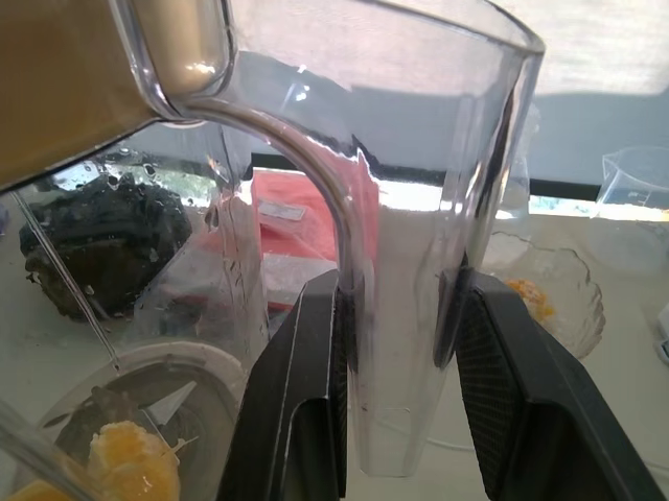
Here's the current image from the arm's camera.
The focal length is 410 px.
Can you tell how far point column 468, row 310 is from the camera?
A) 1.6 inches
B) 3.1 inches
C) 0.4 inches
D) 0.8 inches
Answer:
B
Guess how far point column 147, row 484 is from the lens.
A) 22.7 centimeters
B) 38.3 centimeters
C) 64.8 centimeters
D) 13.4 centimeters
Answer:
D
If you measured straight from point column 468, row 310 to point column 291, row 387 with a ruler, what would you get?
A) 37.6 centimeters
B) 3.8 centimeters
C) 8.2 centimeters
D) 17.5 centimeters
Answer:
B
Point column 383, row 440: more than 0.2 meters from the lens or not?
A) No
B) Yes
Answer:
A
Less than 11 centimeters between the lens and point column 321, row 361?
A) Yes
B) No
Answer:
A
